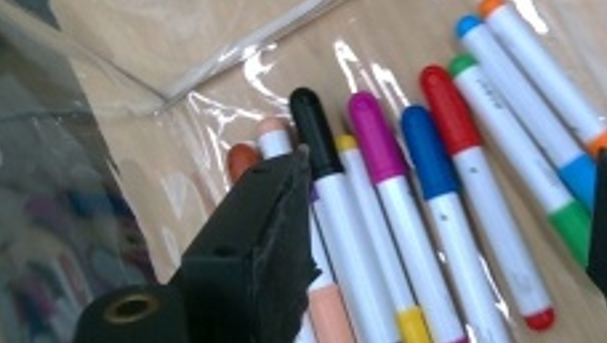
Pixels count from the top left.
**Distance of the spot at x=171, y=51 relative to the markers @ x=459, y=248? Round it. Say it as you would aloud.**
Seven inches.

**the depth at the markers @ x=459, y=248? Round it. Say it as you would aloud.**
Ten inches.

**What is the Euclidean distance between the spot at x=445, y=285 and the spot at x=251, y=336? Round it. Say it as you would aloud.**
Eight inches.

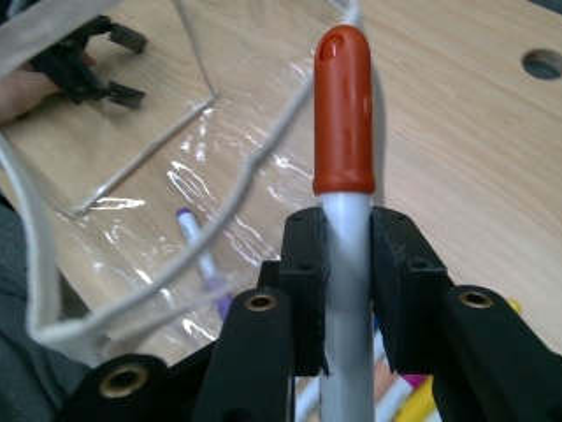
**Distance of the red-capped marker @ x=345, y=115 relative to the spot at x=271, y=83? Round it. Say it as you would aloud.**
Fourteen inches.

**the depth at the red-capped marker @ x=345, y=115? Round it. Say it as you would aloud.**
Four inches.

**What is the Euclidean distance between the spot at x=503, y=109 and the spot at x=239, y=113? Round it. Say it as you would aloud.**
Eleven inches.

